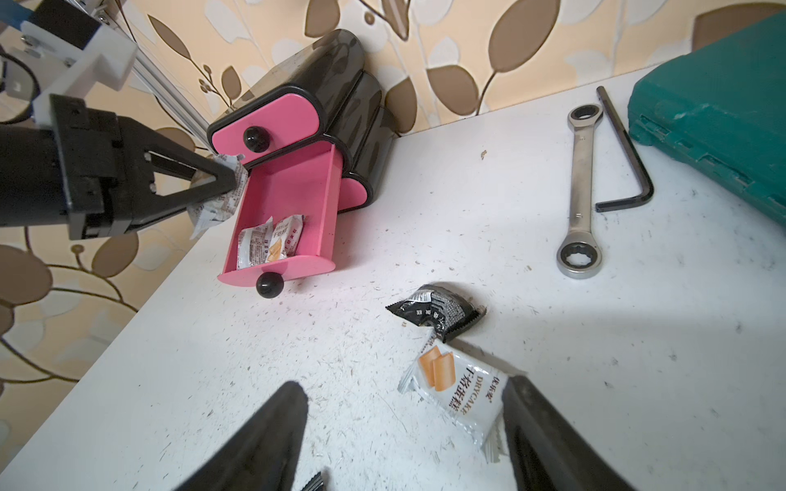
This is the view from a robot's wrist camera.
If the robot turned its wrist camera as little as possible so that the round black knob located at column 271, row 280 ended up dead centre, would it turn left or right? Left.
If the white packet located at column 451, row 379 and the round black knob swapped places, would the white packet located at column 451, row 379 look smaller to the camera afterward? Yes.
Suppose someone rolled the round black knob directly at the black packet located at column 438, row 309. Would it head toward the right or left of the photo? Right.
Rebuilding this photo as paper cutout layers, should the round black knob be placed behind the white packet located at column 451, row 379? Yes.
If you spun the picture half a turn, which of the round black knob or the white packet located at column 451, row 379 would sit higher in the frame? The white packet.
Sweeping a ruler's edge top-to-bottom across the picture, which object does it meet first, the round black knob or the white packet located at column 451, row 379? The round black knob.
